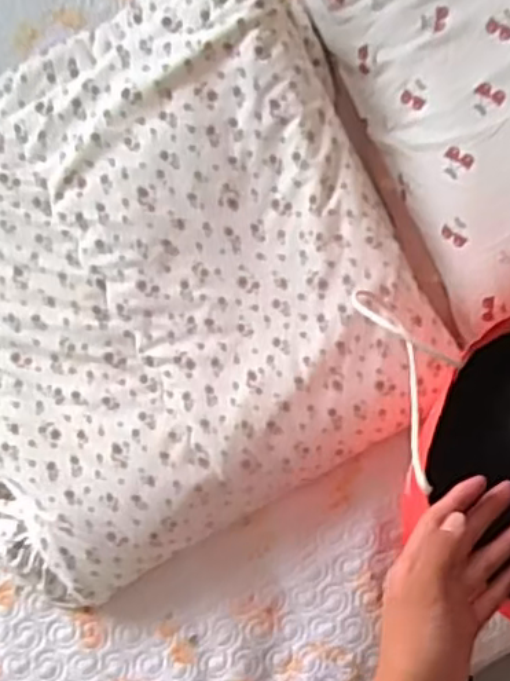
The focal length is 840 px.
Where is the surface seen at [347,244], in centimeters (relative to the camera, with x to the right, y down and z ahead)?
(9.3, -9.2, 84.0)

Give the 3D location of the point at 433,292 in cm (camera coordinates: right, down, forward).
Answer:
(19.2, -5.0, 89.5)

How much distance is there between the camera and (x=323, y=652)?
89.4 centimetres

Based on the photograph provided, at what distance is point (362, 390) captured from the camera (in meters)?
0.843

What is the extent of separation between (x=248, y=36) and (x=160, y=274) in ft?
0.791

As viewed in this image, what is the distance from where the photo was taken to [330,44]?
97.0 centimetres

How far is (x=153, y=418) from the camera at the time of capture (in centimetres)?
87.0

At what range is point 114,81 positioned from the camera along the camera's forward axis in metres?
0.897

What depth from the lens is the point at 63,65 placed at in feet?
3.098

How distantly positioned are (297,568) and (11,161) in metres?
0.515

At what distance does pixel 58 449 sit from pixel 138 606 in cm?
20.3

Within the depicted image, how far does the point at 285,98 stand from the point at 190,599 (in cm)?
53.8

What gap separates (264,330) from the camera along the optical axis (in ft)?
2.830

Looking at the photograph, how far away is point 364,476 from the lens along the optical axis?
35.42 inches

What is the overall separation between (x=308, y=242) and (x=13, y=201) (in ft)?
0.999

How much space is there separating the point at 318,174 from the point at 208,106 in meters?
0.127

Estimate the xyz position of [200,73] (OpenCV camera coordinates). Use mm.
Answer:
(-48, -253, 875)

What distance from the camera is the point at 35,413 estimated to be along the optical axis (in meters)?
0.897
